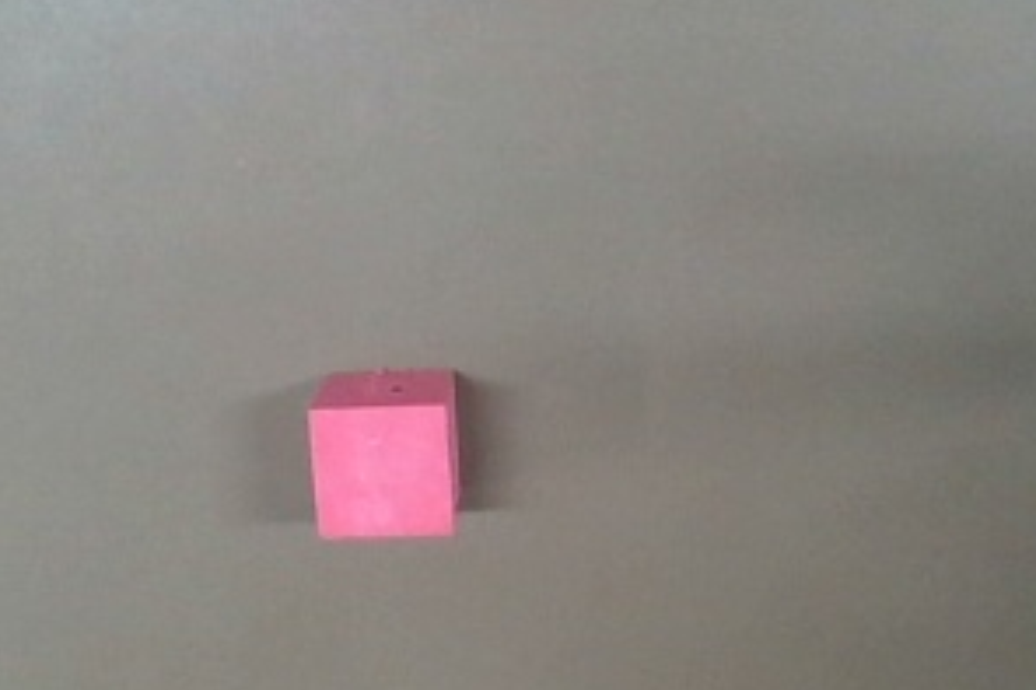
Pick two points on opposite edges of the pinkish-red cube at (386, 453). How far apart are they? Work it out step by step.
True span ≈ 6.5 cm
Endpoints: (309, 453), (460, 453)
Span in pixels = 460 - 309 = 151 px
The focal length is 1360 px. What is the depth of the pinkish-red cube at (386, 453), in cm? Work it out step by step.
Distance from the camera = focal length × true span / span in pixels = 1360 × 6.5 / 151 = 58.5 cm
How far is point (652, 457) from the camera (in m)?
0.64
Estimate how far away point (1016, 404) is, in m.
0.63
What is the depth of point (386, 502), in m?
0.59
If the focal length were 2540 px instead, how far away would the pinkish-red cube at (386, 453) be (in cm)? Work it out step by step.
Distance from the camera = focal length × true span / span in pixels = 2540 × 6.5 / 151 = 109.3 cm
